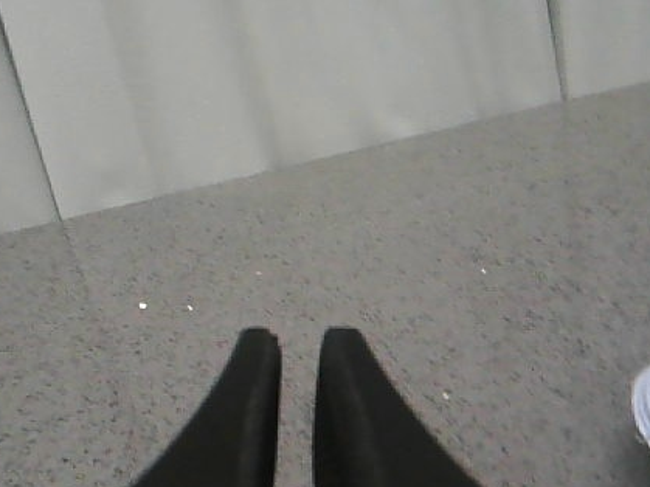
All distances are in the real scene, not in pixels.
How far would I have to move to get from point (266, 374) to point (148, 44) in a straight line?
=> 20.6 inches
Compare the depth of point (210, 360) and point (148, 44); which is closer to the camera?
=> Point (210, 360)
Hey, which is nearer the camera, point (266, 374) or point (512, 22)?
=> Point (266, 374)
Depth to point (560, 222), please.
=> 17.8 inches
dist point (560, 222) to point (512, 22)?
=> 9.4 inches
